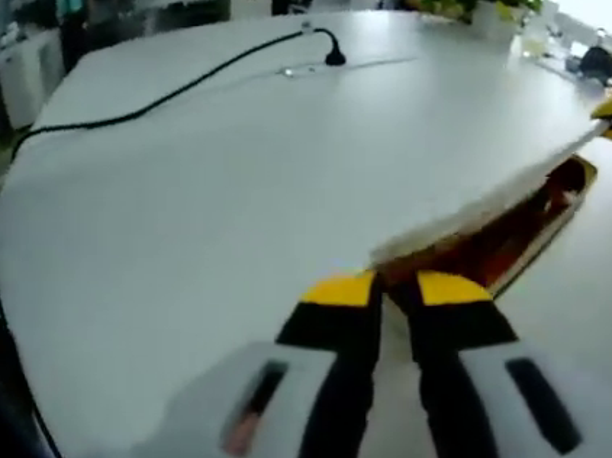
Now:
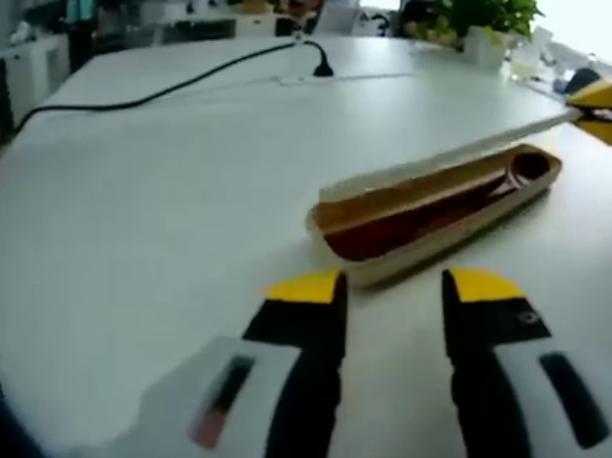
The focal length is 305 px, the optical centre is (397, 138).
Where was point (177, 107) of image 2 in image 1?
[181, 116]
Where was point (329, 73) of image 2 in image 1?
[341, 61]
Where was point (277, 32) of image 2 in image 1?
[274, 9]
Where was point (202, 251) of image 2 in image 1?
[247, 312]
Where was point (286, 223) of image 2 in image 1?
[332, 268]
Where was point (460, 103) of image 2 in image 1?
[480, 91]
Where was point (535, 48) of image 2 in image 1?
[543, 20]
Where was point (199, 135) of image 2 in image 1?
[211, 153]
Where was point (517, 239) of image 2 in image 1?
[559, 260]
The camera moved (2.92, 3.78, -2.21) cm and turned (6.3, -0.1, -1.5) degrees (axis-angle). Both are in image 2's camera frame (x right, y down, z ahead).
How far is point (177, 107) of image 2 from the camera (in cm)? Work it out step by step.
Match in image 1: (181, 116)
Lens distortion: too large to triangulate
Depth by eye ≈ 30.2 cm
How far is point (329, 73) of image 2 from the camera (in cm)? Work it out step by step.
Match in image 1: (341, 61)
Lens distortion: small
Without the rotation = (341, 61) rotated by (-6.3, 0.1, 1.5) degrees = (344, 94)
Disparity in y = 94 − 73 = 21 px
Pixels from centre = 94 − 138 = -44 px
Depth = (focal length × move down − pixels from centre × move ahead) / disparity = (305 × 3.78 − (-44) × (-2.21)) / 21 = (1152.9 − 97.24) / 21 = 1055.66 / 21 = 50.3 cm
